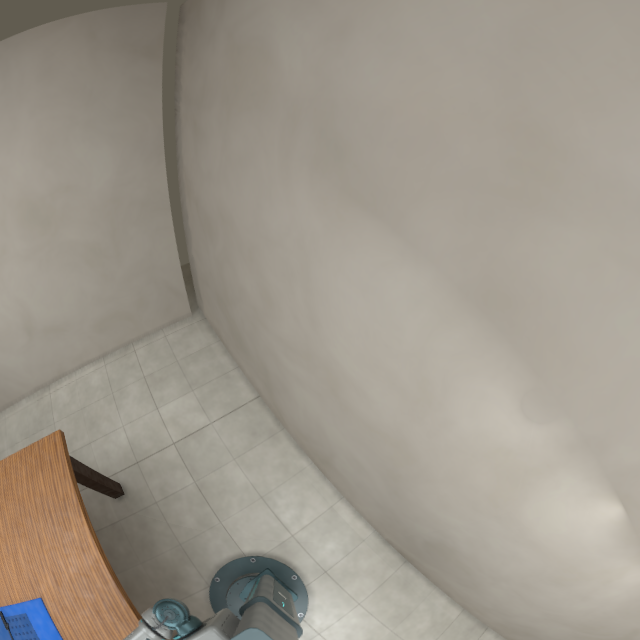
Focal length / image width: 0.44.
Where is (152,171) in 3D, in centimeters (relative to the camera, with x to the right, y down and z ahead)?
(-102.7, -91.0, 135.6)

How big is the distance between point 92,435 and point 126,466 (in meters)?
0.382

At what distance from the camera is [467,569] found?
77.2 cm

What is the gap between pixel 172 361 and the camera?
198.8 centimetres

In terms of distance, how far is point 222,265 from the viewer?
1451 mm

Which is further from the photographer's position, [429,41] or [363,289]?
[363,289]

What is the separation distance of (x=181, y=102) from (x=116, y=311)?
1.527 meters

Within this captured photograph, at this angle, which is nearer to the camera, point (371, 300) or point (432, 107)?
point (432, 107)

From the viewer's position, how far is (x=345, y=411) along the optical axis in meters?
1.016

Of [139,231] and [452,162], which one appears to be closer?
[452,162]

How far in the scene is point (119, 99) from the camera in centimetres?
91.5

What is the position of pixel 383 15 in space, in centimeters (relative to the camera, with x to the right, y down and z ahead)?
(11.9, -57.2, 29.8)

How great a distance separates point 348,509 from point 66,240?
2393mm

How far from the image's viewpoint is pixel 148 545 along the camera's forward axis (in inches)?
41.65

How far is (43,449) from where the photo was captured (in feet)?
2.372

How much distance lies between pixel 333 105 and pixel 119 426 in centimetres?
214.6

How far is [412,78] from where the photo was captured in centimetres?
34.8

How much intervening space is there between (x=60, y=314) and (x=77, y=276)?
33.5cm

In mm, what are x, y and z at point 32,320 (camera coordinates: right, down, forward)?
(-1996, 3, 1236)

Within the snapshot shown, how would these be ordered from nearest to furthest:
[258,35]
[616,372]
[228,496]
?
[616,372] → [258,35] → [228,496]

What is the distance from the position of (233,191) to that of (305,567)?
193.2 cm

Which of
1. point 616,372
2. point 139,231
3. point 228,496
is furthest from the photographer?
point 139,231

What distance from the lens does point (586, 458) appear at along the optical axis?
0.333 m
